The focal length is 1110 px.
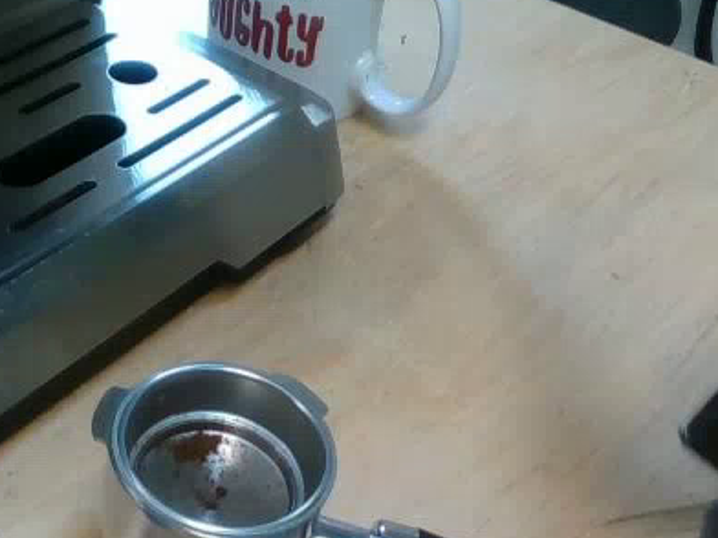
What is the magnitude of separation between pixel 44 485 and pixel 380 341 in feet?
0.448

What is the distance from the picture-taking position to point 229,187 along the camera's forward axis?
1.300 feet

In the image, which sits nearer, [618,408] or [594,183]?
[618,408]

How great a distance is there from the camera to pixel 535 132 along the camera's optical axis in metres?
0.552

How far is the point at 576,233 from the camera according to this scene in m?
0.490

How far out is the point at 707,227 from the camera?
50.8 cm

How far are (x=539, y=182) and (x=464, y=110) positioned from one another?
0.210 ft

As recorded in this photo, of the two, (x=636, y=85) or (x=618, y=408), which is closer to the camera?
(x=618, y=408)

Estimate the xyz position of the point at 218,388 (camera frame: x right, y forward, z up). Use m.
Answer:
(-0.039, 0.305, -0.033)

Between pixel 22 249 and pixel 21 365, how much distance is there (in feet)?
0.120

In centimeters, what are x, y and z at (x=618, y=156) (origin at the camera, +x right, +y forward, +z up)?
(12.4, 54.4, 5.4)

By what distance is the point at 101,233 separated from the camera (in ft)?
1.170

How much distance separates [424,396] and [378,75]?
0.189m

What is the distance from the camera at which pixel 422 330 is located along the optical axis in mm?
427

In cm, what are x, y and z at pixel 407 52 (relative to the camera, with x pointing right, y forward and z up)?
(2.5, 59.8, 11.4)

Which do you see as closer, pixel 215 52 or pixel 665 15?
pixel 215 52

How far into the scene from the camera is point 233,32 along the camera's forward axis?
0.507m

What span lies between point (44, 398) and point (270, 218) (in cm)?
10.8

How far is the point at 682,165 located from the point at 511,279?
5.40 inches

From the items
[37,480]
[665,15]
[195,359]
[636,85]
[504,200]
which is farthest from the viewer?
[665,15]

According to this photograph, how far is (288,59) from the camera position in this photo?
503 mm

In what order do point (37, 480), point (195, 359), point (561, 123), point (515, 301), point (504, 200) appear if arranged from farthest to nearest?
point (561, 123) > point (504, 200) > point (515, 301) > point (195, 359) > point (37, 480)

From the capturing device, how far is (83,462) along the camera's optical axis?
353 millimetres
